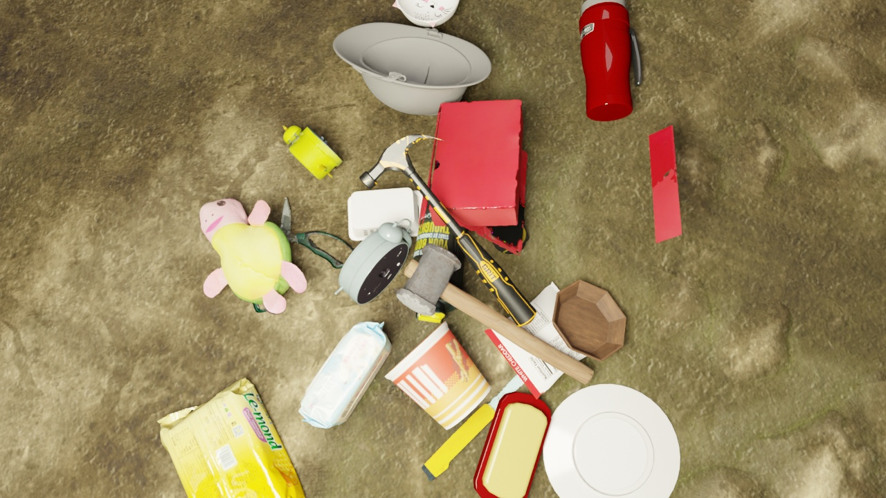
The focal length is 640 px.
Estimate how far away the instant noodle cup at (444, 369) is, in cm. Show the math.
Edges: (413, 349), (471, 412)
Physical size across the line of sight ≈ 13.1 cm
Size in pixels = √((471 - 413)² + (412 - 349)²) = 86 px
Distance from the camera = focal length × physical size / size in pixels = 640 × 13.1 / 86 = 97.5 cm
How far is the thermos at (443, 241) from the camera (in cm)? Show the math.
Edges: (427, 202), (436, 323)
Physical size across the line of sight ≈ 19.6 cm
Size in pixels = √((436 - 427)² + (323 - 202)²) = 121 px
Distance from the camera = focal length × physical size / size in pixels = 640 × 19.6 / 121 = 103.7 cm
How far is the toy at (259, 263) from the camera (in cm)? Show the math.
Edges: (264, 201), (265, 310)
Physical size across the line of sight ≈ 17.6 cm
Size in pixels = √((265 - 264)² + (310 - 201)²) = 109 px
Distance from the camera = focal length × physical size / size in pixels = 640 × 17.6 / 109 = 103.3 cm
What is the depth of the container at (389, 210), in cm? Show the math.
Edges: (347, 216), (420, 211)
Physical size across the line of sight ≈ 12.1 cm
Size in pixels = √((420 - 347)² + (216 - 211)²) = 73 px
Distance from the camera = focal length × physical size / size in pixels = 640 × 12.1 / 73 = 106.1 cm
